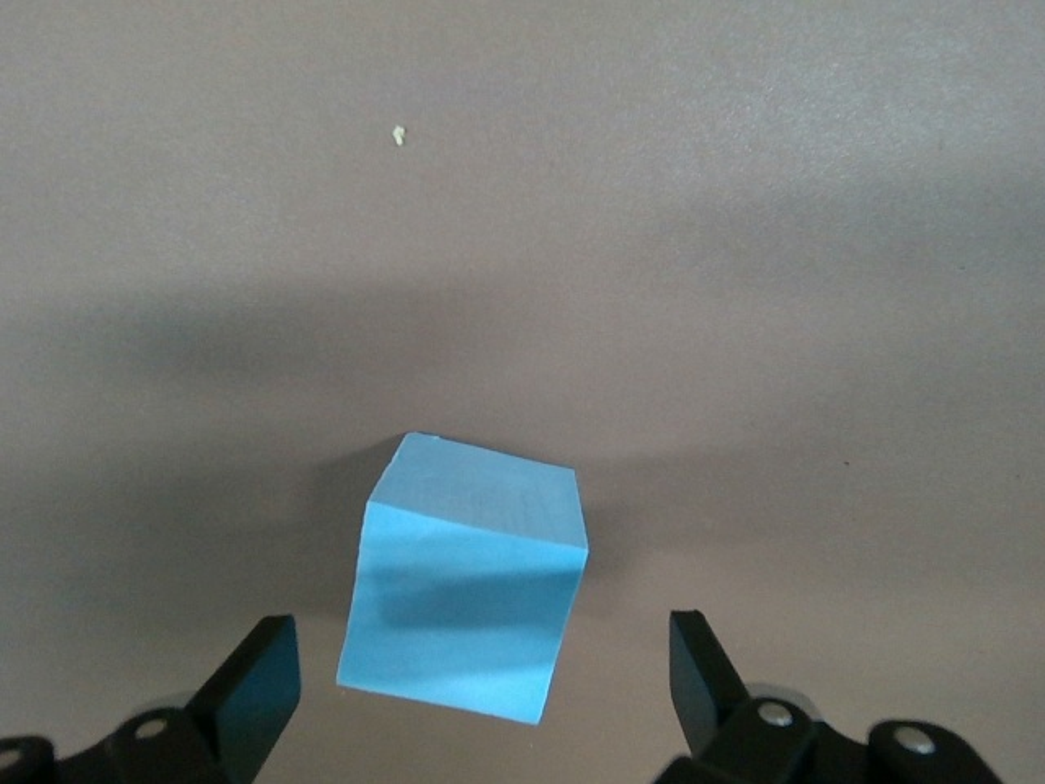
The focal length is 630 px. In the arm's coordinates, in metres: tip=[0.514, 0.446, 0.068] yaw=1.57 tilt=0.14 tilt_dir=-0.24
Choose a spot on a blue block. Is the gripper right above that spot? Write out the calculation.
Blue block: at (466, 575)
Spot straight below the gripper: (486, 614)
Offset right in the picture ≈ -0.005 m
Offset up in the picture ≈ 0.012 m
Picture right, in the arm's axes = (cos(yaw), sin(yaw)) = (cos(1.57), sin(1.57)) = (0.001, 1.000)
Picture up, in the arm's axes = (-sin(yaw), cos(yaw)) = (-1.000, 0.001)
Move = offset right * picture right + offset up * picture up = -0.005 * (0.001, 1.000) + 0.012 * (-1.000, 0.001) = (-0.012, -0.005) m
Target = tip + move = (0.514, 0.446) + (-0.012, -0.005) = (0.502, 0.441) m
Distance to move = sqrt((-0.012)^2 + (-0.005)^2) = 0.013 m
Lined up (within 0.02 m)? 0.013 < 0.02, so yes
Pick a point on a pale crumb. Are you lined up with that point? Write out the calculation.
Pale crumb: at (397, 136)
Spot straight below the gripper: (486, 614)
Offset right in the picture ≈ -0.029 m
Offset up in the picture ≈ 0.128 m
Picture right, in the arm's axes = (cos(yaw), sin(yaw)) = (cos(1.57), sin(1.57)) = (0.001, 1.000)
Picture up, in the arm's axes = (-sin(yaw), cos(yaw)) = (-1.000, 0.001)
Move = offset right * picture right + offset up * picture up = -0.029 * (0.001, 1.000) + 0.128 * (-1.000, 0.001) = (-0.128, -0.029) m
Target = tip + move = (0.514, 0.446) + (-0.128, -0.029) = (0.386, 0.417) m
Distance to move = sqrt((-0.128)^2 + (-0.029)^2) = 0.131 m
Lined up (within 0.02 m)? 0.131 >= 0.02, so no
